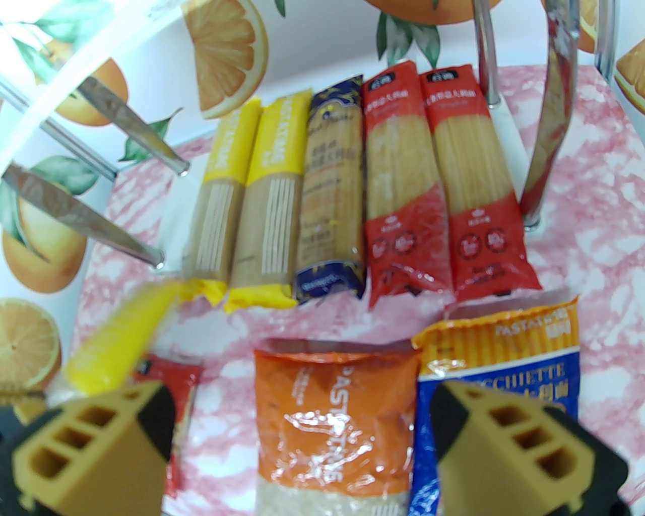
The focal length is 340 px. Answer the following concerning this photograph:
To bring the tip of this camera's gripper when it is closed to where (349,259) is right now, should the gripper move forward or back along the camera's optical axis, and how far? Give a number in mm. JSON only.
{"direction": "forward", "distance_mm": 192}

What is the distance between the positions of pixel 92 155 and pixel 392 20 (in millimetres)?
791

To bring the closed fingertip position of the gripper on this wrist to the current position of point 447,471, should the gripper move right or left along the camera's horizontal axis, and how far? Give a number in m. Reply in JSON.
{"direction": "right", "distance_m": 0.040}

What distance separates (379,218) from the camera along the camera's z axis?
0.288 metres

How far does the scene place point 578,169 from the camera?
11.82 inches

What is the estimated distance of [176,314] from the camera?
1.588 ft

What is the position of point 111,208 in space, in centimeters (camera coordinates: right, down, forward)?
(-46.6, -8.7, 72.2)

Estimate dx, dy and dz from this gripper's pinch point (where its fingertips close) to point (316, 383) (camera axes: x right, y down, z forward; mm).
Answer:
(11, 85, 215)

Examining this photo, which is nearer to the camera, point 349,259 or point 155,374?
point 349,259

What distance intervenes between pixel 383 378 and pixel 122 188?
2.414 feet

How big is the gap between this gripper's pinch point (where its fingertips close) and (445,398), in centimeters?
4.0

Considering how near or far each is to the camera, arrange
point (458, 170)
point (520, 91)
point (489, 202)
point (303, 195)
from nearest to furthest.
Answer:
point (489, 202) < point (458, 170) < point (303, 195) < point (520, 91)

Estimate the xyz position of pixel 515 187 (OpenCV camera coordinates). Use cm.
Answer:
(19.7, -5.2, 26.0)

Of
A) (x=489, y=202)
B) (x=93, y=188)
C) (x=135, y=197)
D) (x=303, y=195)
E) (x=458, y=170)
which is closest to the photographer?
(x=489, y=202)

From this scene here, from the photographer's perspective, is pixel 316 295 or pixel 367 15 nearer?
pixel 316 295

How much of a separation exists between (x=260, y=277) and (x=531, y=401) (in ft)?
0.917

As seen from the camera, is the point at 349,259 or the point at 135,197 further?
the point at 135,197

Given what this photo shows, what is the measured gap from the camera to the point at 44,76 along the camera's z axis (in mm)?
489

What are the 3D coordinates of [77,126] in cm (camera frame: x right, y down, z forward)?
(-56.4, -29.5, 65.8)

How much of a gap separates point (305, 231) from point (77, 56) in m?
0.246

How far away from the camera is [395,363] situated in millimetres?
290

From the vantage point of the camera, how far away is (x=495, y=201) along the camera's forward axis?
24.3cm

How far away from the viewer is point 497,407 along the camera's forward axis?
6.8 cm

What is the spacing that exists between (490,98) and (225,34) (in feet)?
1.342

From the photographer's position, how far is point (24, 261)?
0.577 m

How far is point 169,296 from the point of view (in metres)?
0.336

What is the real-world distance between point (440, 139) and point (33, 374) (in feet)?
3.018
